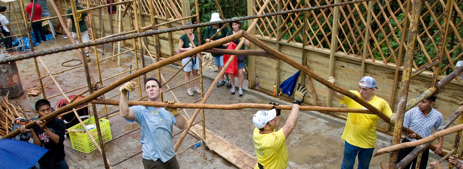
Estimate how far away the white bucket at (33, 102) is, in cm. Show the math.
Edges: (42, 93), (33, 110)
Real size ≈ 35.3 cm
Size in the image = sqrt((42 - 33)^2 + (110 - 93)^2) = 19 px
Focal length ≈ 330 px
Distance from the camera = focal length * real size / size in the image = 330 * 35.3 / 19 = 613.1 cm
